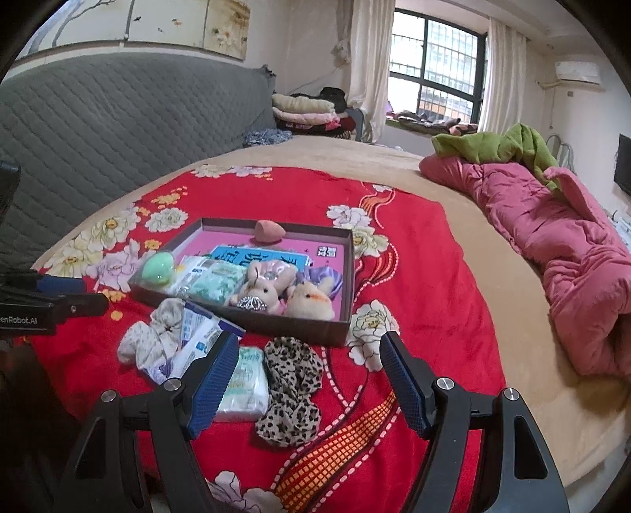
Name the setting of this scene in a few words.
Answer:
A bedroom, on a bed
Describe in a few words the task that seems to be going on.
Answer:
Sorting small items into a box
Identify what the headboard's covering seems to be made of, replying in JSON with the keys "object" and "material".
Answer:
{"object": "headboard covering", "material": "quilted fabric"}
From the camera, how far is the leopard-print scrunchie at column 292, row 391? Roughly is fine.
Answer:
194mm
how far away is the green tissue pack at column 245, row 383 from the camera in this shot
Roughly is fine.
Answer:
196mm
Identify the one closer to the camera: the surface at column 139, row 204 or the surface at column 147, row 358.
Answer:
The surface at column 147, row 358
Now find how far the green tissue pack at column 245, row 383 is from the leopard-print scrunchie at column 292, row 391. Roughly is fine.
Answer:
43mm
